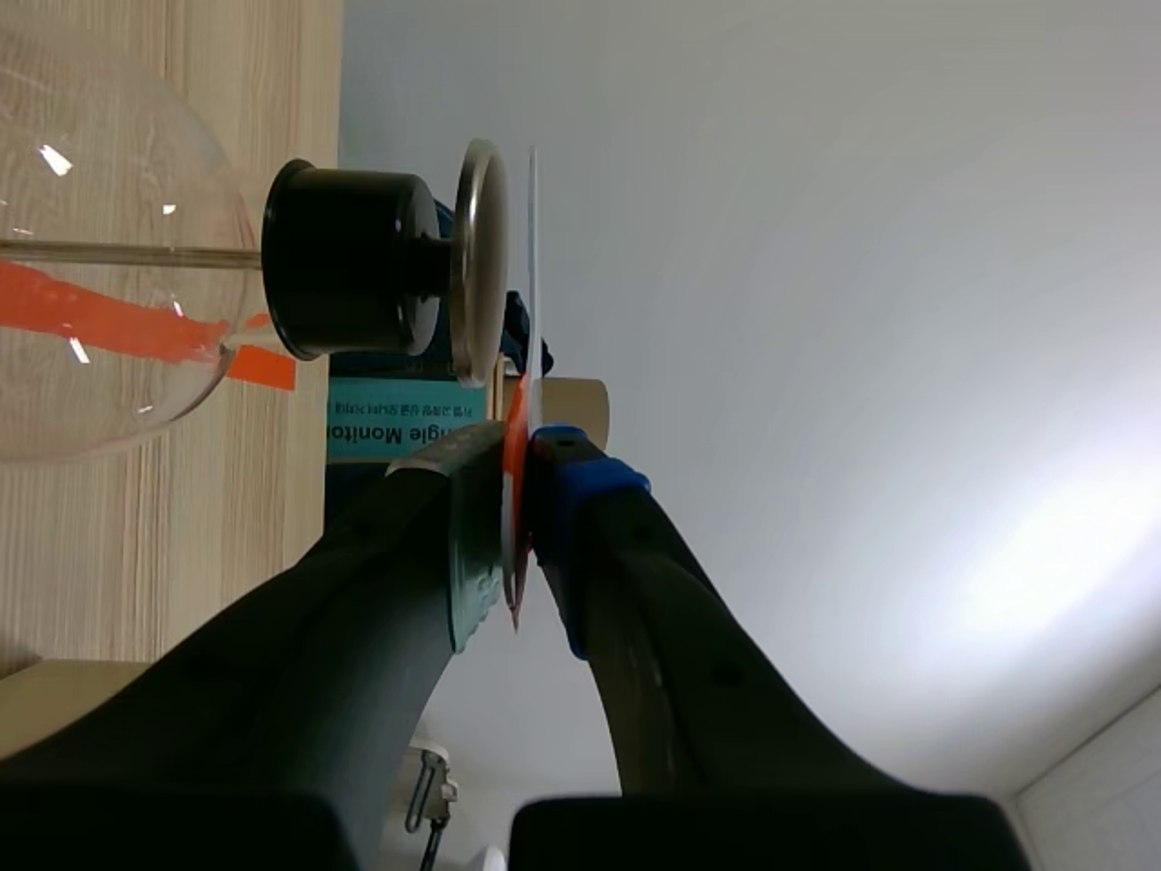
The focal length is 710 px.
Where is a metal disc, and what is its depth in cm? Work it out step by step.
Position in the image: (481, 256)
Opposite edges: (475, 385), (483, 140)
Apparent span = √((483 - 475)² + (385 - 140)²) = 245 px
Real span ≈ 4.5 cm
Distance = focal length × real span / apparent span = 710 × 4.5 / 245 = 13.0 cm
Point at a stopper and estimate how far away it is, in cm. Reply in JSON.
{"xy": [354, 258], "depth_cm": 12.5}
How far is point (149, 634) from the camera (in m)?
0.291
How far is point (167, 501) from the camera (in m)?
0.301
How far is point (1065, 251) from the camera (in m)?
0.964
